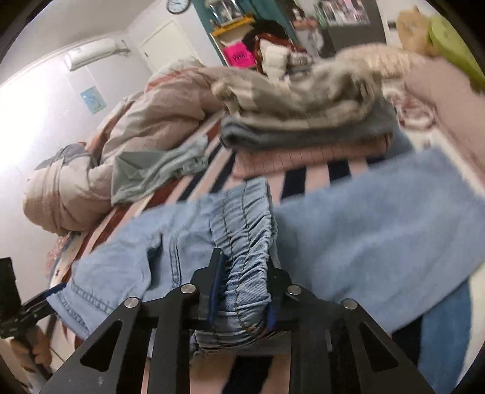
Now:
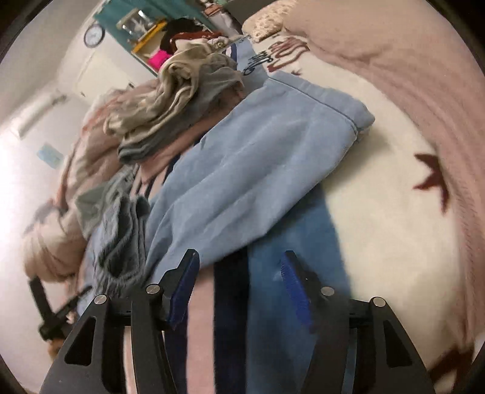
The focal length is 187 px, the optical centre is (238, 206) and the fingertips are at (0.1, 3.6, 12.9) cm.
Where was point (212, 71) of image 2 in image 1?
[382, 104]
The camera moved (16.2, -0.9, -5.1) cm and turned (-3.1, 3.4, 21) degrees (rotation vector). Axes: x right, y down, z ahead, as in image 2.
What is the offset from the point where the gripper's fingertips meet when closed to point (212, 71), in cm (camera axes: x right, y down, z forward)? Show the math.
Same point in image 1: (382, 104)
Lens distortion: too large to triangulate
Depth by eye ≈ 21.8 cm
Right of the camera ≈ -3.6 cm
Down from the camera ≈ -19.5 cm
From the fingertips = (right, down, depth) - fingertips = (-3.6, -19.5, 21.8) - (0.1, 3.6, 12.9) = (-3.7, -23.1, 8.9) cm
Between the fingers? no
